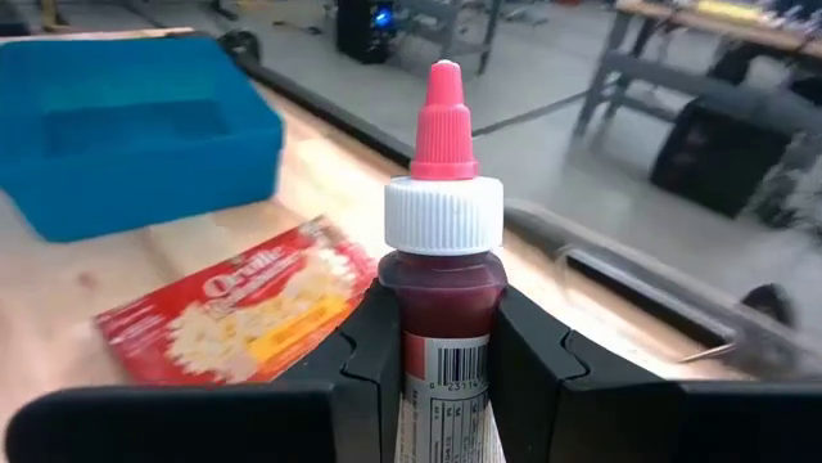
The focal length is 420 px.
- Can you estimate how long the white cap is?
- 2.5 cm.
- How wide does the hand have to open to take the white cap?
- 1.5 cm.
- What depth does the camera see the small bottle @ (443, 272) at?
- 8.7 cm.
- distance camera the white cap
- 8.4 cm.
